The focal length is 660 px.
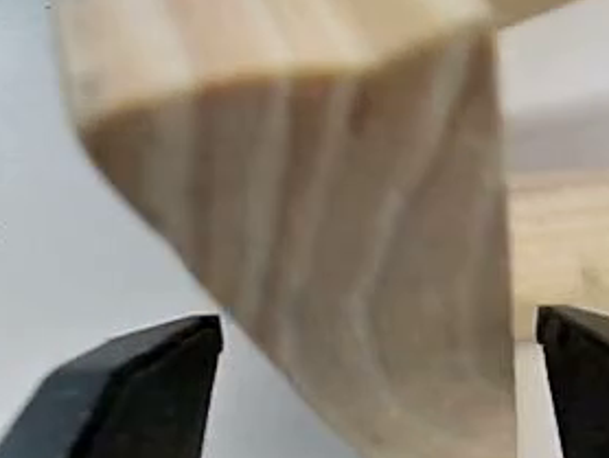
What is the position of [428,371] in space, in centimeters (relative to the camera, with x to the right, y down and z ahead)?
(1.6, 1.9, 8.5)

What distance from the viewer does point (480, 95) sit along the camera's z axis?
54 millimetres

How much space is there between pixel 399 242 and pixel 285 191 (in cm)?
1.3

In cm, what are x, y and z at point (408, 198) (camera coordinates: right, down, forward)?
(1.0, -0.3, 6.1)

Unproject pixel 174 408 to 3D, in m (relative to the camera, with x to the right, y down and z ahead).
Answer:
(-0.016, 0.023, 0.085)

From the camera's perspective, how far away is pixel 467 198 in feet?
0.20

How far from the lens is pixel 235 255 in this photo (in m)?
0.06

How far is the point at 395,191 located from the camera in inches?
2.37

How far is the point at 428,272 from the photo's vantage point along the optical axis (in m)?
0.07

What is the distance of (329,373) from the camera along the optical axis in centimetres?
8.2

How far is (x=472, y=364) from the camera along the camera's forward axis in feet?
0.28

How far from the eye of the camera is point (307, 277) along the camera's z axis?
6.7 centimetres

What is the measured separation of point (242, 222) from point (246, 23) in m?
0.02

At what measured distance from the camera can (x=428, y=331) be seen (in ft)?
0.26
